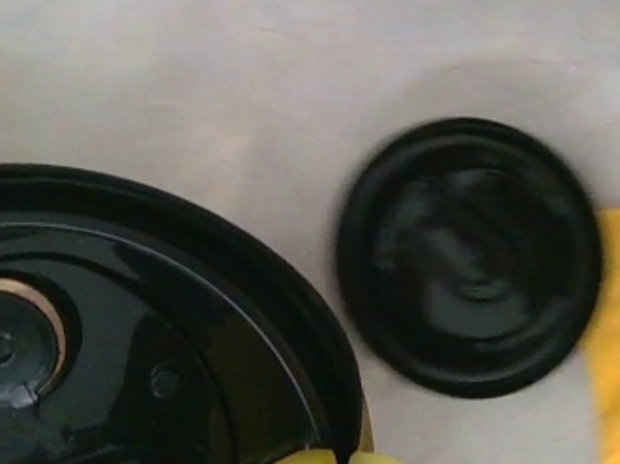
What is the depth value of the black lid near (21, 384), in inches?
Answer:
4.1 inches
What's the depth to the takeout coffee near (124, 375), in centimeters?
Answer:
10.4 centimeters
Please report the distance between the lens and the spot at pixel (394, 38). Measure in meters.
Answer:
0.268 meters
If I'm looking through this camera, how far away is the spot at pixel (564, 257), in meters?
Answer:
0.227 meters
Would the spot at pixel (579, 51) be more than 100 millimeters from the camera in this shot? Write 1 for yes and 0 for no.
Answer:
1
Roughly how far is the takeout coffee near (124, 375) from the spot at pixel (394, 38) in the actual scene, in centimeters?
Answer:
19.6 centimeters
